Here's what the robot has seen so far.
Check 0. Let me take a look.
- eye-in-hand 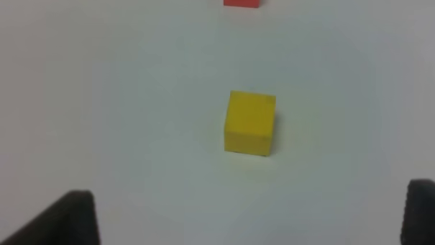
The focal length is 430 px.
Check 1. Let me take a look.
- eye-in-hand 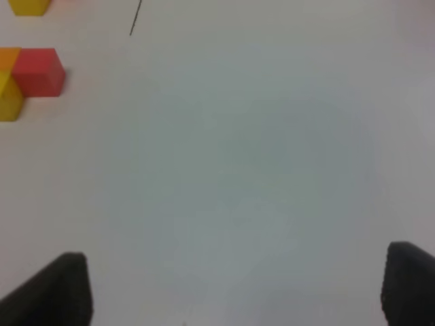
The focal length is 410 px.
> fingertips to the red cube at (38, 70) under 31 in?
yes
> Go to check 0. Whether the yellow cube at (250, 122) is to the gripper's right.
yes
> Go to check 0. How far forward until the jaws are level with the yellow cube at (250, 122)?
9.0 in
